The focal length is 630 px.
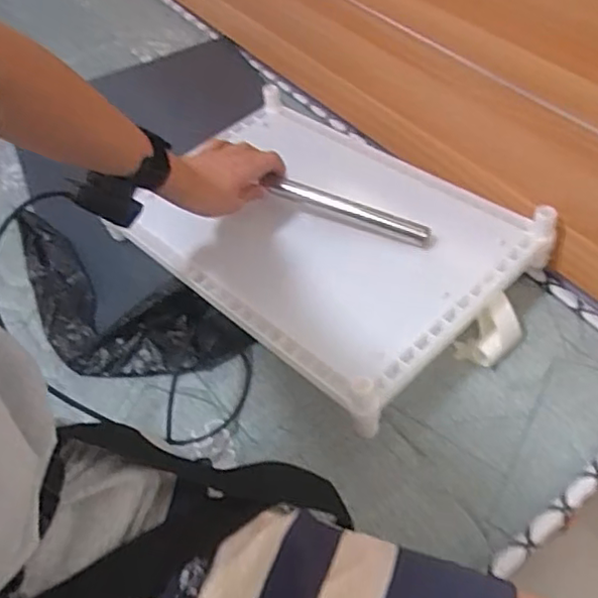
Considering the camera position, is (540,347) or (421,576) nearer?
(421,576)

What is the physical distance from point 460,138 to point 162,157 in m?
0.357

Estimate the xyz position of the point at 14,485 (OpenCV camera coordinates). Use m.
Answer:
(-0.137, 0.090, 0.315)

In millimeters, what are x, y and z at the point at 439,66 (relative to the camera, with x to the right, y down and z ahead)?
(160, -264, 710)

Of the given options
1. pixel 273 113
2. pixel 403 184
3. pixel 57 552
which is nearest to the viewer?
pixel 57 552

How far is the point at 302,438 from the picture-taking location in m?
0.609

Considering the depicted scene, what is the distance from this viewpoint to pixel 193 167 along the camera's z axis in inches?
24.87

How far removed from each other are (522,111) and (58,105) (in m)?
0.439

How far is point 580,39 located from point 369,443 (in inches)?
16.30

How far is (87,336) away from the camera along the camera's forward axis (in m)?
0.711

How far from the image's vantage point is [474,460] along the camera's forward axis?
57.6cm

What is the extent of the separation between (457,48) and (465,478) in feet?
1.467

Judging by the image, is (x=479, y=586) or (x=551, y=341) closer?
(x=479, y=586)

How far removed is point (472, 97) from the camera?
2.256 feet

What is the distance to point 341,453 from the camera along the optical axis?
596 mm

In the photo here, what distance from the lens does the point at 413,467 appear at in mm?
579

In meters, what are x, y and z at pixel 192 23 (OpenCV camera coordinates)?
(-0.188, -0.490, 1.132)

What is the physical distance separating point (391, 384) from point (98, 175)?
320 mm

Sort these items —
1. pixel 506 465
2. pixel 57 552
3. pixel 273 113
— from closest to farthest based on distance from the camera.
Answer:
pixel 57 552 → pixel 506 465 → pixel 273 113

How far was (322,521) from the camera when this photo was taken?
472mm

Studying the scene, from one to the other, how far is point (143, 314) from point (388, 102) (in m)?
0.407

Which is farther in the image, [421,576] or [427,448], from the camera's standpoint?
[427,448]

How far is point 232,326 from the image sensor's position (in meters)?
0.669
